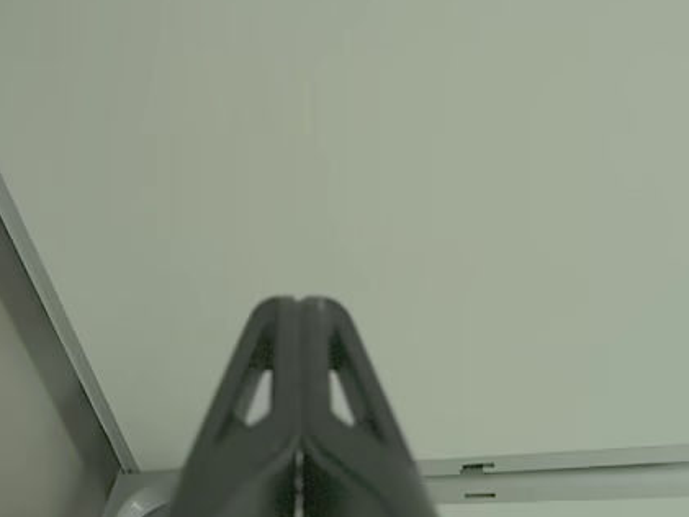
Guess how far the spot at column 683, row 30 is from the lens. (in m) Leave out the unit.
Answer: 0.613
Guess how far the spot at column 553, row 382 is from the lens. (in m) Leave out the unit.
Answer: 0.820
Guess how far the spot at column 676, row 224 is from the lens. (in m) Leave out the unit.
Answer: 0.709
Guess how far the spot at column 185, row 167 is from the lens. (in m) Leave out the unit.
Answer: 0.706
Guess how far the spot at column 495, row 51 is from the lens. (in m) Leave out the unit.
Answer: 0.634
Guess how far the spot at column 25, row 58 is from the lens. (in m) Leave out the unit.
Answer: 0.657
Guess how far the spot at column 575, row 270 is from the lens. (in m) Leave out the unit.
Answer: 0.743
